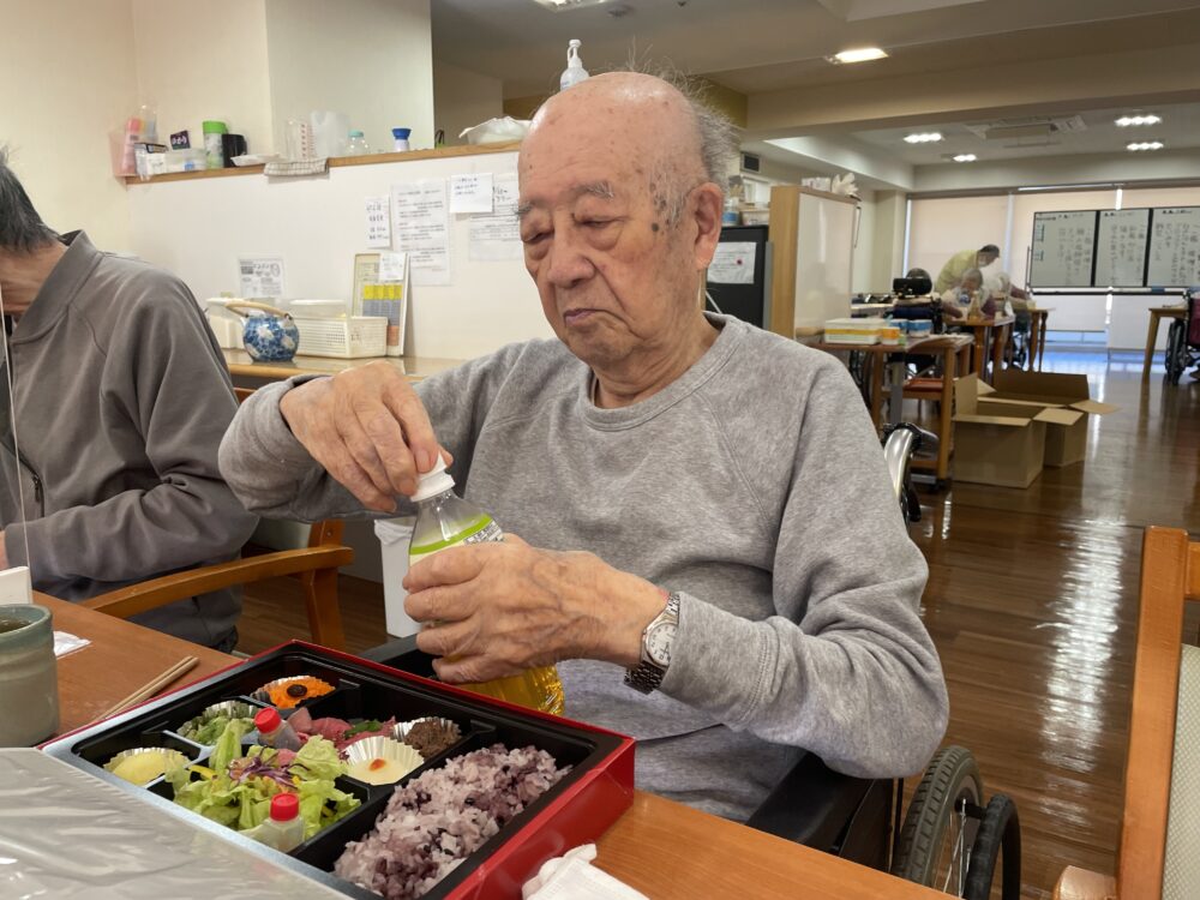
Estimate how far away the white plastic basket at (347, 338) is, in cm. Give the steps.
Opposite edges: (299, 337), (386, 337)
Real size ≈ 31.4 cm
Size in the image = 386 - 299 = 87 px
Focal length ≈ 870 px
Distance from the camera = focal length · real size / size in the image = 870 · 31.4 / 87 = 314.0 cm
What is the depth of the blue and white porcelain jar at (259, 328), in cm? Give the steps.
Opposite edges: (227, 303), (293, 359)
Real size ≈ 29.5 cm
Size in the image = √((293 - 227)² + (359 - 303)²) = 87 px
Distance from the camera = focal length · real size / size in the image = 870 · 29.5 / 87 = 295.0 cm
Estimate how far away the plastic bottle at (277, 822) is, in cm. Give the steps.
Opposite edges: (297, 794), (257, 842)
Real size ≈ 3.8 cm
Size in the image = √((297 - 257)² + (842 - 794)²) = 62 px
Distance from the camera = focal length · real size / size in the image = 870 · 3.8 / 62 = 53.3 cm
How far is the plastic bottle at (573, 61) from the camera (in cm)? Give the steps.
Opposite edges: (577, 39), (564, 89)
Real size ≈ 15.3 cm
Size in the image = √((577 - 564)² + (89 - 39)²) = 52 px
Distance from the camera = focal length · real size / size in the image = 870 · 15.3 / 52 = 256.0 cm
